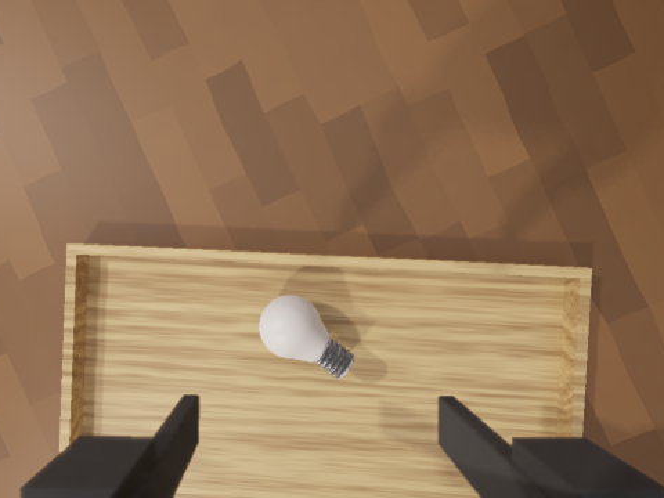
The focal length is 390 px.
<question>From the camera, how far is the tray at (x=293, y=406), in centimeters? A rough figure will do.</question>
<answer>18 centimeters</answer>
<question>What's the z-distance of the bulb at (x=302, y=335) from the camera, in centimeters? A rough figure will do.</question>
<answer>16 centimeters</answer>
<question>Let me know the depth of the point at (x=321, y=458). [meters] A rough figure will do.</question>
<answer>0.19 meters</answer>
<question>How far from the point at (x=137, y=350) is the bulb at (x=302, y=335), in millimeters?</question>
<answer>86 millimeters</answer>
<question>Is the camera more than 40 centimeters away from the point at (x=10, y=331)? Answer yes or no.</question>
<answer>No</answer>
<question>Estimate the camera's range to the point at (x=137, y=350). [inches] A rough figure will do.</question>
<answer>7 inches</answer>
